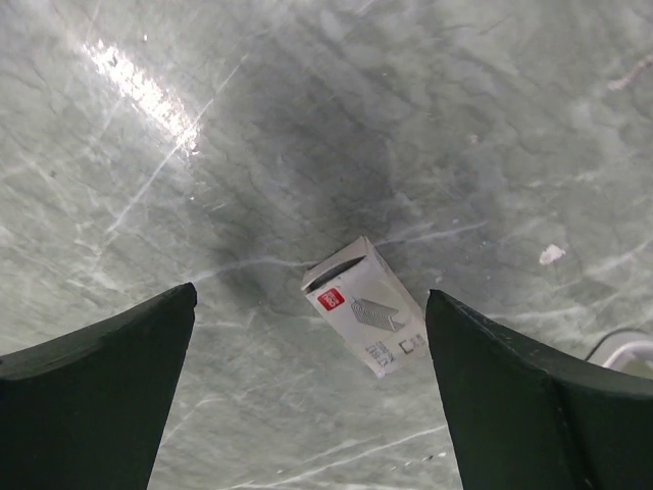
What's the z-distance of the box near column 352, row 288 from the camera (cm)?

15.5 cm

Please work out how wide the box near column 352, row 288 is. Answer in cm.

3.3 cm

